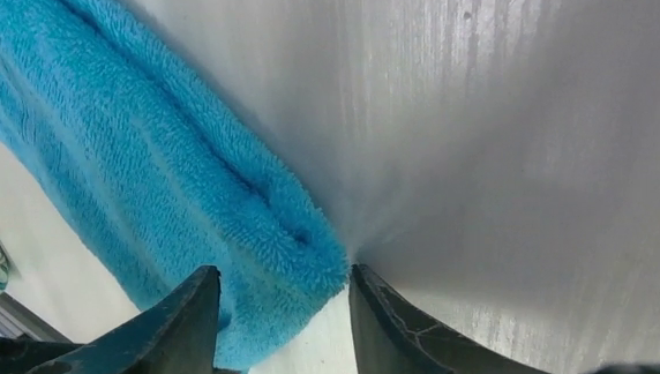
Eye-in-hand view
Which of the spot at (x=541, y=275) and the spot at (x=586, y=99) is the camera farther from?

Between the spot at (x=541, y=275) and the spot at (x=586, y=99), the more distant from the lens is the spot at (x=541, y=275).

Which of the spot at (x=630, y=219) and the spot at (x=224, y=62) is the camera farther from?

Between the spot at (x=630, y=219) and the spot at (x=224, y=62), the more distant from the lens is the spot at (x=224, y=62).

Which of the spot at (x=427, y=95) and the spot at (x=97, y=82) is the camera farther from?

Between the spot at (x=427, y=95) and the spot at (x=97, y=82), the more distant from the lens is the spot at (x=97, y=82).

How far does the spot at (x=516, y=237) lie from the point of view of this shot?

From the lens, the spot at (x=516, y=237) is about 0.116 metres away.

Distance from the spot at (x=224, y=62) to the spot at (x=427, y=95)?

The distance separating the spot at (x=427, y=95) and the spot at (x=224, y=62) is roughly 0.064 metres.

